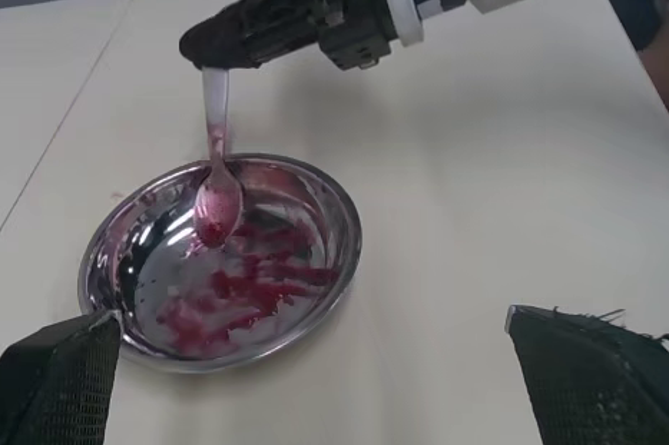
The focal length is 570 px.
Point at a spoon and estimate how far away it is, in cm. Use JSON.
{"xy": [218, 203], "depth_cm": 31.0}
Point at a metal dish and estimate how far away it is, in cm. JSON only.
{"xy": [145, 268], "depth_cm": 29.9}
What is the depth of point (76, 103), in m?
0.450
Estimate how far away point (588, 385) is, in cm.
7.7
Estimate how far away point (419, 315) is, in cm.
25.7
